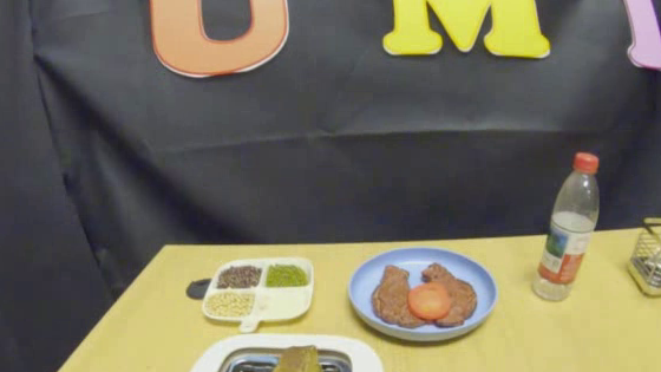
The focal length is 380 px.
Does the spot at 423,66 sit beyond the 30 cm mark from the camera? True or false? True.
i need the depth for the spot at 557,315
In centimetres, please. 44.0 cm.
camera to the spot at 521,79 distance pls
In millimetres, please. 699 mm.
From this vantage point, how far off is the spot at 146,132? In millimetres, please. 732 mm.
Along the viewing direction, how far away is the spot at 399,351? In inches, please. 16.3 in.
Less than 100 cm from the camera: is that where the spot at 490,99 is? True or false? True.
